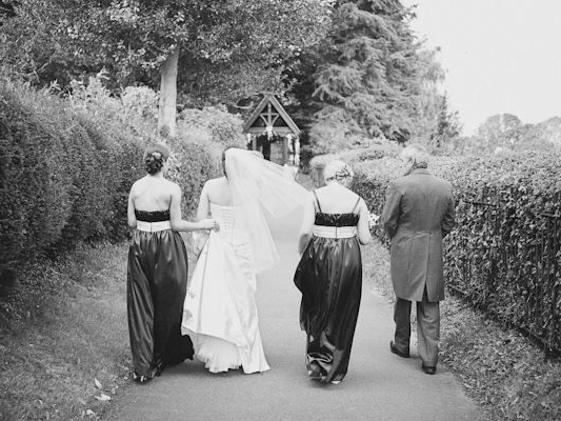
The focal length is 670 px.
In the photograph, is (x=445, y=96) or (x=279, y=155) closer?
(x=445, y=96)

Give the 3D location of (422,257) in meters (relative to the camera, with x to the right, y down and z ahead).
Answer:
(1.45, 0.48, 6.83)

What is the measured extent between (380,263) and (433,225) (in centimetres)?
661

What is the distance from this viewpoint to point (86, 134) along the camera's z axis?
8897 millimetres

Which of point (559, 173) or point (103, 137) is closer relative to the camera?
point (559, 173)

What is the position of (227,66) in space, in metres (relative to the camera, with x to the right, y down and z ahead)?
(-1.88, -5.14, 23.92)

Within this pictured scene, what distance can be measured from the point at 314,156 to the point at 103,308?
43066mm

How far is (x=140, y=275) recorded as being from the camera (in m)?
6.39

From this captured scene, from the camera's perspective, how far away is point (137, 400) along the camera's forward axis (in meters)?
5.71

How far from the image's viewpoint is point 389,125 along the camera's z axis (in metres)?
48.1

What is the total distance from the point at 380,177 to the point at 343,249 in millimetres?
9314

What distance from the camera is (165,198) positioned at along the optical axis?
637cm

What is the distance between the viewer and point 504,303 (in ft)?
22.7

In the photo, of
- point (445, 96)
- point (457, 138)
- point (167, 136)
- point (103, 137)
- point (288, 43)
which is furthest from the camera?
point (445, 96)

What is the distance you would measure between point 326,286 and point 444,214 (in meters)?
1.54

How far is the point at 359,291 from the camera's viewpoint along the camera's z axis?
20.9 ft

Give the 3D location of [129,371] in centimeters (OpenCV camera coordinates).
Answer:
(-147, 157, 652)

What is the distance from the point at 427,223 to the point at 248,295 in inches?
77.8

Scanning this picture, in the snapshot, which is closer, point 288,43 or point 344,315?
point 344,315

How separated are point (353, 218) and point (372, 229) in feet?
35.0

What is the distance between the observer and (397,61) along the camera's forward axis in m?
49.5

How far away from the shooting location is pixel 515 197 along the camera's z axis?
6.52 m

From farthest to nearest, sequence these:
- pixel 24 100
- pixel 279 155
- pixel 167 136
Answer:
pixel 279 155 → pixel 167 136 → pixel 24 100
